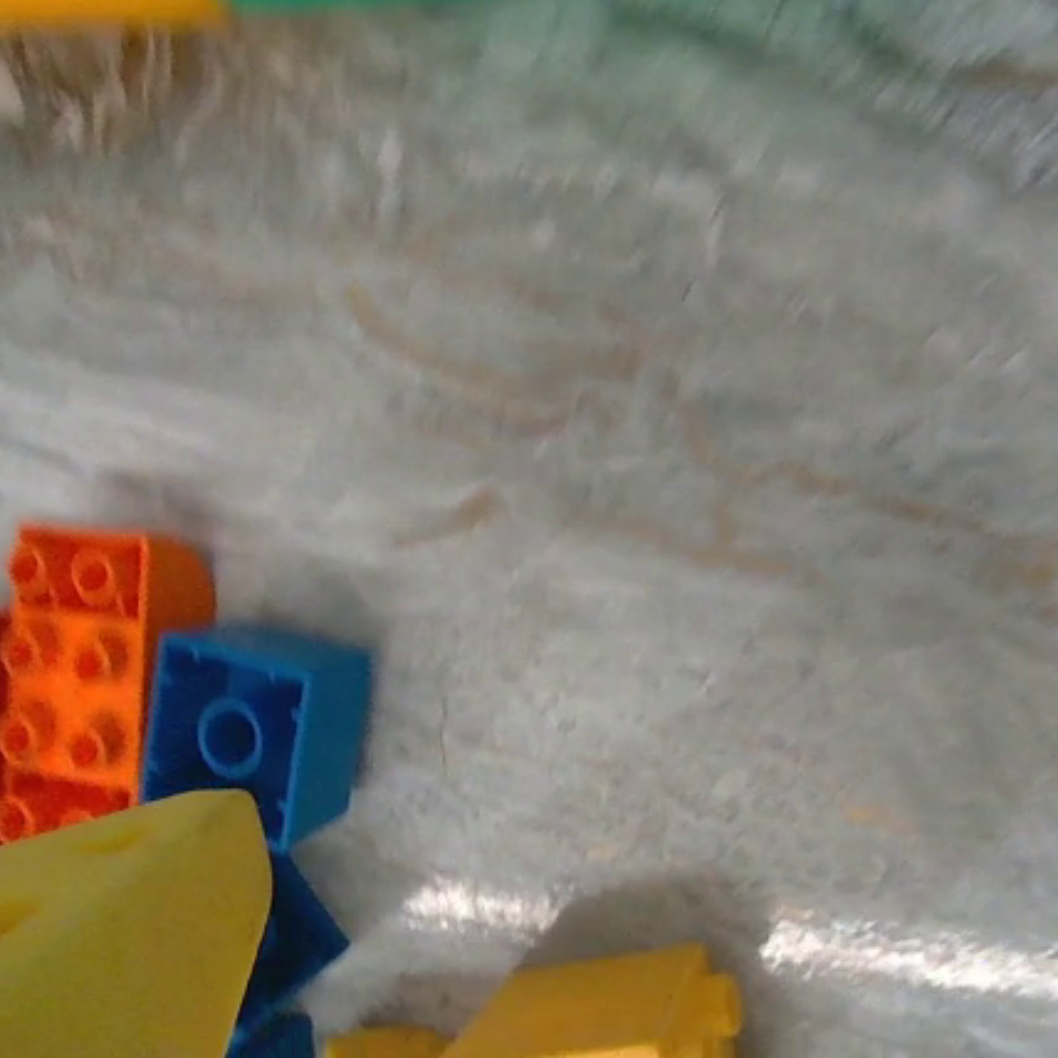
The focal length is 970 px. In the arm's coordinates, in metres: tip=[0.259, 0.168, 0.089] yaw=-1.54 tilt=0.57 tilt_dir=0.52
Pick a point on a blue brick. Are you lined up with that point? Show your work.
Blue brick: at (260, 710)
Spot straight below the gripper: (791, 694)
Offset right in the image ≈ -0.089 m
Offset up in the image ≈ -0.002 m
Image right, in the arm's axes = (cos(yaw), sin(yaw)) = (cos(-1.54), sin(-1.54)) = (0.031, -1.000)
Image up, in the arm's axes = (-sin(yaw), cos(yaw)) = (1.000, 0.031)
Move = offset right × image right + offset up × image up = -0.089 × (0.031, -1.000) + (-0.002) × (1.000, 0.031) = (-0.005, 0.089) m
New position = tip + move = (0.259, 0.168) + (-0.005, 0.089) = (0.254, 0.257) m
Distance to move = √((-0.005)² + 0.089²) = 0.089 m
Lined up (within 0.02 m)? 0.089 ≥ 0.02, so no
